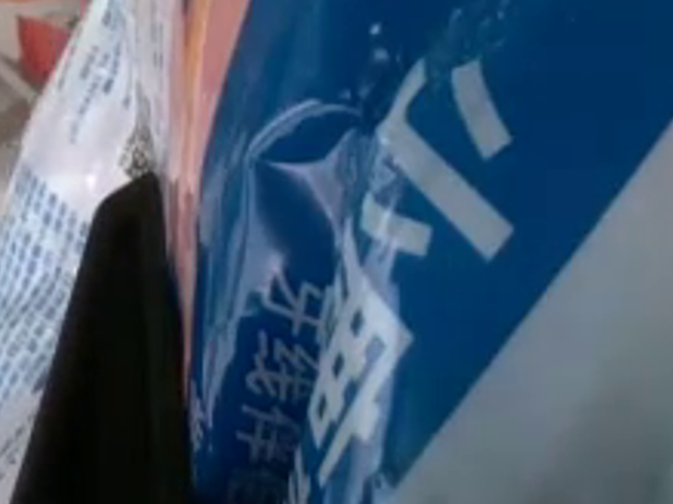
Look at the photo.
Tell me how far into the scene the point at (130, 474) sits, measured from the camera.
Roughly 3.0 inches from the viewpoint.
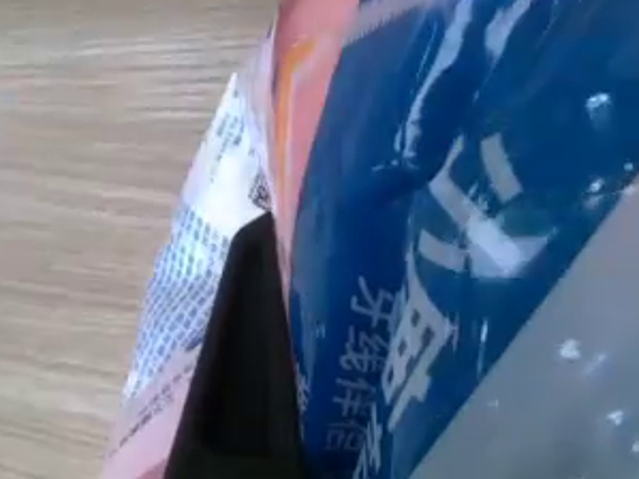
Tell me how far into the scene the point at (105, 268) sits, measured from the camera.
Roughly 10.4 inches from the viewpoint.
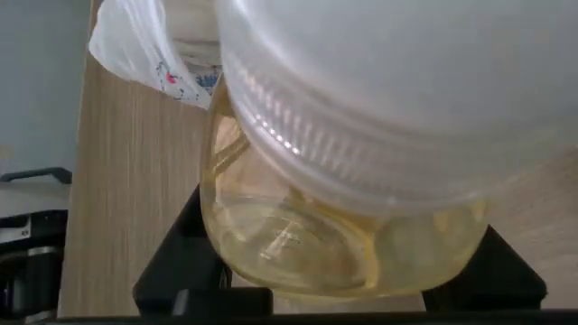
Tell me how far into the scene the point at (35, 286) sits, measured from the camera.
Roughly 28.0 inches from the viewpoint.
